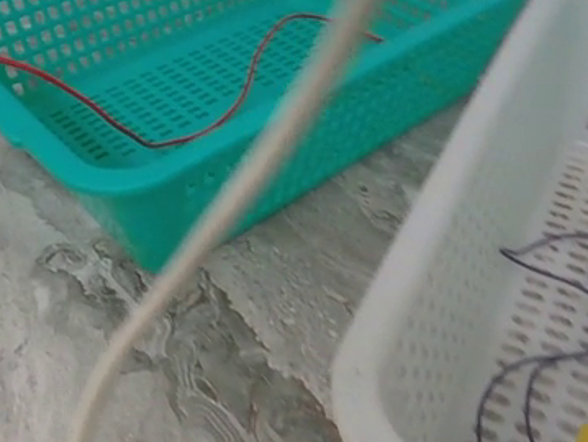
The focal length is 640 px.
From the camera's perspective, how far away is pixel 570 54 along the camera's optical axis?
0.39 metres

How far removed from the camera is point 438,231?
0.23m

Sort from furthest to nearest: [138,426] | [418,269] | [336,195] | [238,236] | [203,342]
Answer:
[336,195], [238,236], [203,342], [138,426], [418,269]

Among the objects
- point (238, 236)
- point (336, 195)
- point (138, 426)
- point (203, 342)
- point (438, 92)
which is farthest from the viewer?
point (438, 92)

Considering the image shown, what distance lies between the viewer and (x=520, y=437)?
280 mm

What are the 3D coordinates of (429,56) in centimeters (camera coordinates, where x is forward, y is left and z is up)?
(36.9, -7.7, 9.4)

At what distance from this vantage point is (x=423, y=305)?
0.745 ft

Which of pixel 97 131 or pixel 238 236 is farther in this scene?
pixel 97 131

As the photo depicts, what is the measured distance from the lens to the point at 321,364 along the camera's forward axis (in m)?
0.31

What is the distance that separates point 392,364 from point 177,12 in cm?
38.3

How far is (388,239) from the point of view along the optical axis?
370 mm

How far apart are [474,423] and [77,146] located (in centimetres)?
29.4

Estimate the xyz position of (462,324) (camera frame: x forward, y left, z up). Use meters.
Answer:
(0.288, -0.074, -0.046)

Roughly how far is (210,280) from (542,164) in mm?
209

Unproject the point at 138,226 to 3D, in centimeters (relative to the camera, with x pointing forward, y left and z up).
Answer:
(29.1, 7.2, -0.3)

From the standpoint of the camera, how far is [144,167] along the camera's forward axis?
24.7 cm

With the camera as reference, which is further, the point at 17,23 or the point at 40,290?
the point at 17,23

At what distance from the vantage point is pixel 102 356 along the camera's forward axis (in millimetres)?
305

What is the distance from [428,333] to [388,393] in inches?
1.82

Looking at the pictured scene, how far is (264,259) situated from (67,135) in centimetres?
17.4

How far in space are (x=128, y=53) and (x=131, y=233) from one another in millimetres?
233

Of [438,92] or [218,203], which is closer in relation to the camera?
[218,203]

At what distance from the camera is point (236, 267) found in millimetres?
352
